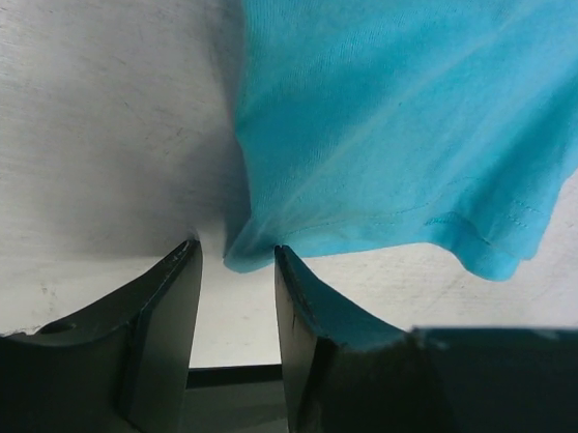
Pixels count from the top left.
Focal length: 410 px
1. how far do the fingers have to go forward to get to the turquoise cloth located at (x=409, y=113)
Approximately 22 millimeters
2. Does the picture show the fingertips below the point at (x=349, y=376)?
No
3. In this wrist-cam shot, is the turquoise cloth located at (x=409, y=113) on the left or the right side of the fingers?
Right
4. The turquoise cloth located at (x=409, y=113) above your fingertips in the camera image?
Yes
